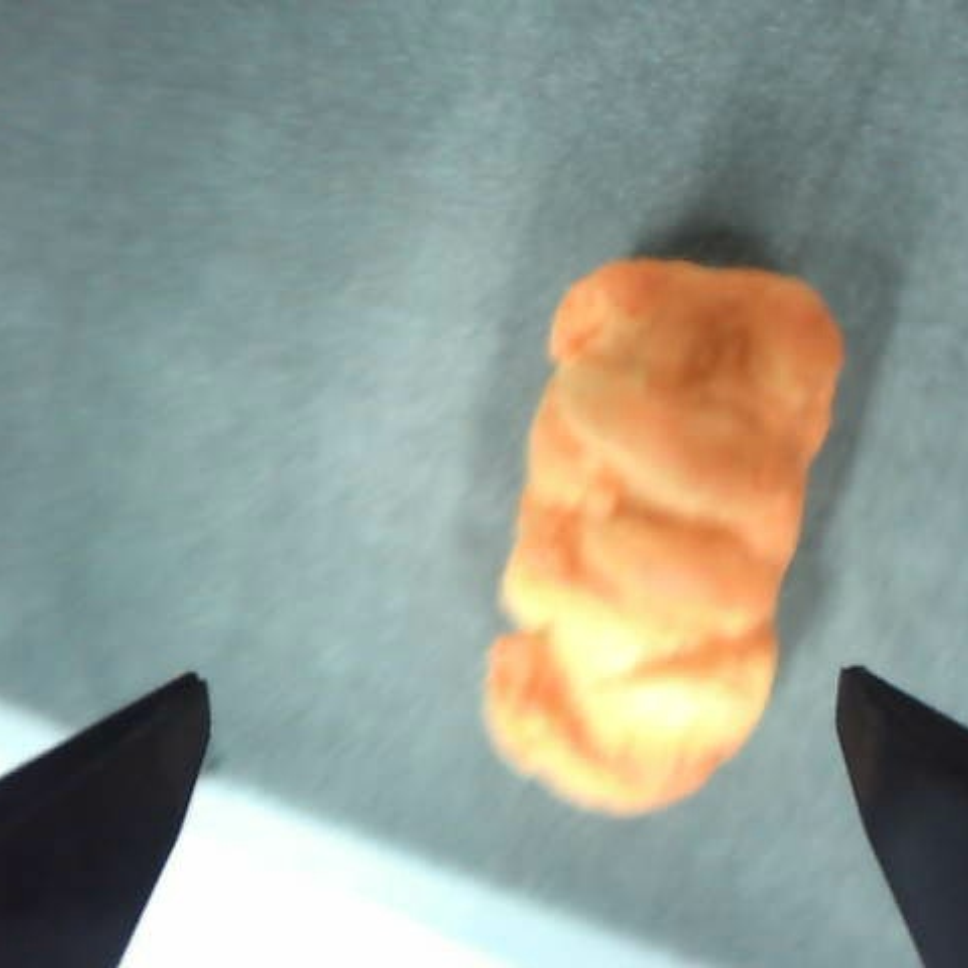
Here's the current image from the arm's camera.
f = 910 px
(1) So is the bread loaf @ (x=666, y=529) left of the fingers, or right of them?
Solution: right
(2) Vertical offset of the bread loaf @ (x=666, y=529) w.r.t. gripper axis, tool frame. Answer in cm.
Solution: up: 0.5
(3) For this image, determine the depth of the bread loaf @ (x=666, y=529). Answer in cm. Just the number.
Solution: 16.4
